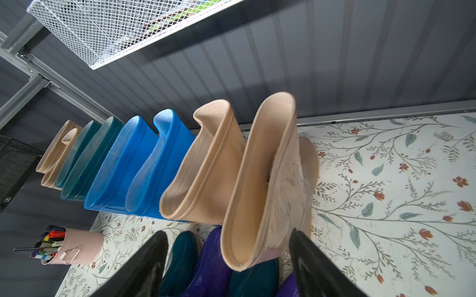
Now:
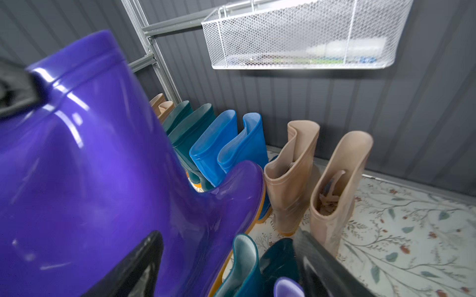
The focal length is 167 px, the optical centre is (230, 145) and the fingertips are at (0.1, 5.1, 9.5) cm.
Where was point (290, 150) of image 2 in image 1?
[200, 150]
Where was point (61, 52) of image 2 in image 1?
out of view
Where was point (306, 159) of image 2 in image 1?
[225, 150]
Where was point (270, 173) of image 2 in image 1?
[170, 205]
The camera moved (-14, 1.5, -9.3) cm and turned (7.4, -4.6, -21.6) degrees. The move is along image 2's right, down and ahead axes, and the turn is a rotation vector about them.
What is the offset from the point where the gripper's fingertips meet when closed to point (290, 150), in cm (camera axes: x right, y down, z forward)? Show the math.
Same point in image 1: (200, 150)
Lens distortion: small
Without the rotation = (200, 150) rotated by (-7.4, 4.6, 21.6) degrees = (209, 162)
Disparity in x = 209 - 290 = -81 px
Pixels from centre = 209 - 230 = -21 px
Depth = (focal length × move right - pixels from centre × move ahead) / disparity = (167 × (-14) - (-21) × (-9.3)) / (-81) = (-2338 - 195.3) / (-81) = -2533.3 / (-81) = 31.3 cm
Right of the camera = (x - centre x) × depth / focal length = (290 - 230) × 31.3 / 167 = 11.2 cm
Down from the camera = (y - centre y) × depth / focal length = (150 - 145) × 31.3 / 167 = 0.9 cm
From the fingertips = (right, down, depth) - fingertips = (11.2, 0.9, 31.3) - (0.1, 5.1, 9.5) = (11.1, -4.2, 21.8) cm
Between the fingers? no
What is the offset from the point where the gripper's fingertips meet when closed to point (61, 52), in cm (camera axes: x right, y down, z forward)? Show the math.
Same point in image 1: out of view, so can't triangulate
Depth by eye ≈ 9.4 cm
Right of the camera ≈ -9.5 cm
Down from the camera ≈ -4.9 cm
From the fingertips = (right, down, depth) - fingertips = (-9.5, -4.9, 9.4) - (0.1, 5.1, 9.5) = (-9.6, -10.0, -0.1) cm
Between the fingers? no
